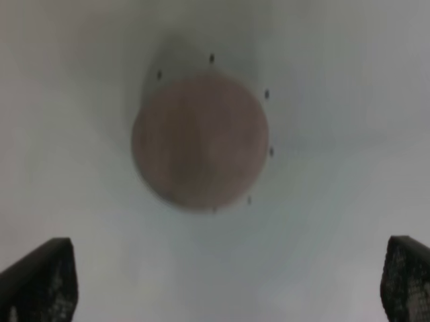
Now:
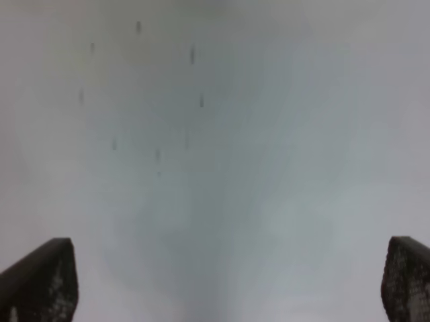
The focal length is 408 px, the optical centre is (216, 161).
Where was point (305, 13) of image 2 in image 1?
[395, 29]
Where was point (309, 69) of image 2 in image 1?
[396, 88]
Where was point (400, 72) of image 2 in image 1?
out of view
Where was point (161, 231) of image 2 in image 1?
[212, 268]
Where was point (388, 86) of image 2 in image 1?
out of view
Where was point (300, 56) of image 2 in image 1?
[387, 74]
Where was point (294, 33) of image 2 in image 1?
[382, 49]
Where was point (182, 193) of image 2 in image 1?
[241, 223]
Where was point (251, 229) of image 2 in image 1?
[319, 271]
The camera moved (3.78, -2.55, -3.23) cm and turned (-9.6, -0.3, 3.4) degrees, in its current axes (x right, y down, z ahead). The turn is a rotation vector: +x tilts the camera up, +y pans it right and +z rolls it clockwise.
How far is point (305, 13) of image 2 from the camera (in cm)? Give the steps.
In image 1: (395, 29)
Lens distortion: small
With the camera's turn undone = (395, 29) rotated by (9.6, 0.3, -3.4) degrees = (400, -64)
Disparity in x = 400 - 305 = 95 px
Pixels from centre = 400 - 216 = 184 px
Depth = (focal length * move right - pixels from centre * move ahead) / disparity = (408 * 3.78 - 184 * (-3.23)) / 95 = (1542.24 - (-594.32)) / 95 = 2136.56 / 95 = 22.5 cm
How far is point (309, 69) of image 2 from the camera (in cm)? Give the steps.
In image 1: (396, 88)
Lens distortion: small
With the camera's turn undone = (396, 88) rotated by (9.6, 0.3, -3.4) degrees = (400, 3)
Disparity in x = 400 - 309 = 91 px
Pixels from centre = 400 - 216 = 184 px
Depth = (focal length * move right - pixels from centre * move ahead) / disparity = (408 * 3.78 - 184 * (-3.23)) / 91 = (1542.24 - (-594.32)) / 91 = 2136.56 / 91 = 23.5 cm
